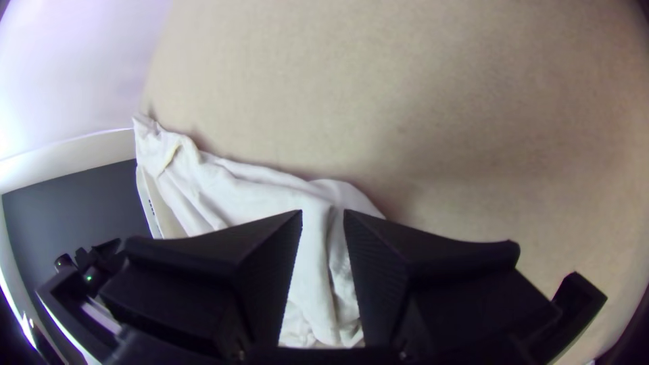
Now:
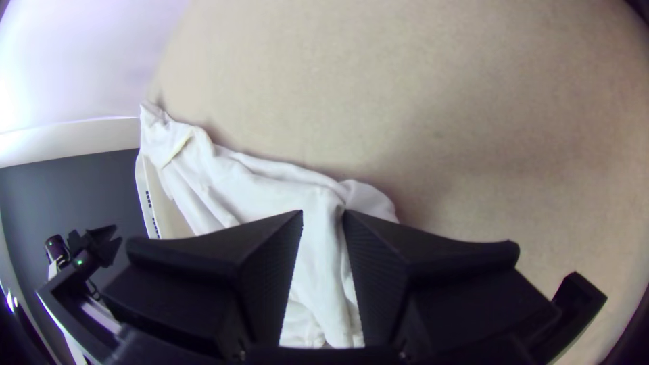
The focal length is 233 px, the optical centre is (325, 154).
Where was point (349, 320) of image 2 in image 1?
[336, 315]
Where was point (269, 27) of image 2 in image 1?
[238, 33]
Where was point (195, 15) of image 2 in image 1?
[174, 26]
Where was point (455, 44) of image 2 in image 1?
[414, 32]
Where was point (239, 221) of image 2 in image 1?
[227, 224]
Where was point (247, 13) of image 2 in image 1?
[218, 21]
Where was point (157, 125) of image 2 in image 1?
[149, 136]
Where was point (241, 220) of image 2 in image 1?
[229, 223]
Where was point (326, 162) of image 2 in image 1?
[298, 164]
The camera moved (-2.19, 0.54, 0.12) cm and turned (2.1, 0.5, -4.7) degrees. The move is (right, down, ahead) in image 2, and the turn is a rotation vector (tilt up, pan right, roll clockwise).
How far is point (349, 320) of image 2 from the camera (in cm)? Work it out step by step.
In image 1: (336, 315)
Lens distortion: too large to triangulate
Depth by eye ~ 12.5 cm
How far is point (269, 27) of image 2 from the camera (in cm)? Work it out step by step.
In image 1: (238, 33)
Lens distortion: too large to triangulate
Depth by eye ~ 18.6 cm
